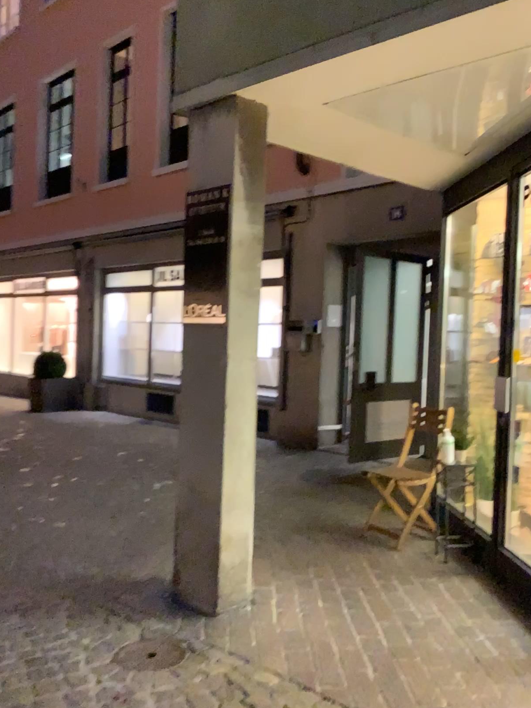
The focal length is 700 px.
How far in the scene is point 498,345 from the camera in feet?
12.8

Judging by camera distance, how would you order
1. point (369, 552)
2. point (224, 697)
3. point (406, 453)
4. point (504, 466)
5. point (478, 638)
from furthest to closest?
point (406, 453) > point (369, 552) > point (504, 466) > point (478, 638) > point (224, 697)

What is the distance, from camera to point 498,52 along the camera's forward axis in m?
2.54

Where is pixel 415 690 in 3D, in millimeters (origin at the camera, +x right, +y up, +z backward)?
(561, -1257, -2637)

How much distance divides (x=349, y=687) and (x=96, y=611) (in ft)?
4.33

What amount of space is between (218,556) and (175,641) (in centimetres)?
43

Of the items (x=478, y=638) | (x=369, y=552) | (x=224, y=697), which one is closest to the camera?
(x=224, y=697)

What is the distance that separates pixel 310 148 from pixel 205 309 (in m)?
1.27

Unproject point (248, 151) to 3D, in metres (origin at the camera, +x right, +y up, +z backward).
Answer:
(-0.08, 0.95, -3.28)

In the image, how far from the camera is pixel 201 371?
10.6 feet

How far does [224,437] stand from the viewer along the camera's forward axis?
10.6 ft

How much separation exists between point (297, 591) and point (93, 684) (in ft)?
4.19

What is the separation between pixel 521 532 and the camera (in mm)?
4063

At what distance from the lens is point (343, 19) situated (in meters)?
2.67

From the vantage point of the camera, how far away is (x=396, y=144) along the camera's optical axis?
3.74m

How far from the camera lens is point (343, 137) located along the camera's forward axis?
369 centimetres

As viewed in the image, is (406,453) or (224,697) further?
(406,453)

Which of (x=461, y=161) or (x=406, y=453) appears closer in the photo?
(x=461, y=161)

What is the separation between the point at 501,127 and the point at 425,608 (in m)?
2.36

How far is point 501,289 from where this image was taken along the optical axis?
12.6 feet

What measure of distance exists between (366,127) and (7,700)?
294 centimetres

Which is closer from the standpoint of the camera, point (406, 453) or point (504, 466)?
point (504, 466)

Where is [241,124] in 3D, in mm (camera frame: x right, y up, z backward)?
(-112, 1062, -3233)
